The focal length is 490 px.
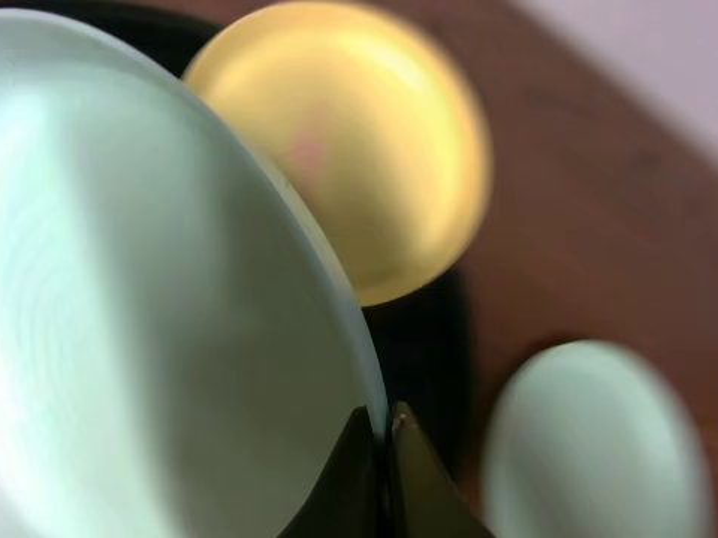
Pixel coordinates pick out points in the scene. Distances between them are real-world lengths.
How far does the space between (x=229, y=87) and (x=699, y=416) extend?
0.417 meters

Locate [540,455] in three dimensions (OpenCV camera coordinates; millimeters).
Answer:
(116, 119, 307)

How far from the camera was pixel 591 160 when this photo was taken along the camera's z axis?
0.418m

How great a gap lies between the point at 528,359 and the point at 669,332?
0.492 feet

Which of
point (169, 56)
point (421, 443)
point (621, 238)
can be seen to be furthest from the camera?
point (621, 238)

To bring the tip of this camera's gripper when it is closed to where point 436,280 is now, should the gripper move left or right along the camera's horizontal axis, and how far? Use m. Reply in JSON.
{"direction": "right", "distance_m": 0.049}

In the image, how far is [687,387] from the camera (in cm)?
37.7

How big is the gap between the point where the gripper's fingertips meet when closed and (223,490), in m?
0.062

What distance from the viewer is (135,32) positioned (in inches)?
11.41

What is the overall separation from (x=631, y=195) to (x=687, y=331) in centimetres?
12.5

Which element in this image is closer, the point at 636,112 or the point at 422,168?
the point at 422,168

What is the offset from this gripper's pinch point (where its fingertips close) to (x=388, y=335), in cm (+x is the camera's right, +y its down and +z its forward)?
(1.6, 0.6, 20.0)

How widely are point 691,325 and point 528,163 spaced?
0.197 m

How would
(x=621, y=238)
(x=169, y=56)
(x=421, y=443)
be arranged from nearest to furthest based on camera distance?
(x=421, y=443)
(x=169, y=56)
(x=621, y=238)

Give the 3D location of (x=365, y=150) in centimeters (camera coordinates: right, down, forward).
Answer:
(0.4, -7.5, 30.5)

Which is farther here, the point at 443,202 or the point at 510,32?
the point at 510,32

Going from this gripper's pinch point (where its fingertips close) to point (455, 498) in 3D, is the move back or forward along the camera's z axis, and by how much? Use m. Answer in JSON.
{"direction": "back", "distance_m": 0.035}

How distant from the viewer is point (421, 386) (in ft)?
0.960

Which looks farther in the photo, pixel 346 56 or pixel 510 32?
pixel 510 32

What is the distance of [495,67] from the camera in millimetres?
411

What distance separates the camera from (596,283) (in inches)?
14.75

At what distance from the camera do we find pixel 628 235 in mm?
407

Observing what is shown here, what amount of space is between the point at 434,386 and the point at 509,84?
27.0 centimetres

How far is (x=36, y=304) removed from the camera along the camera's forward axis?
0.150 metres

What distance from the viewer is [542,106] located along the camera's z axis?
417 mm

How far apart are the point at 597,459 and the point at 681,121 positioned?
368 mm

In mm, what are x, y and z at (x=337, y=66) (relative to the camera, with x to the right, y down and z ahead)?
(-13, -124, 295)
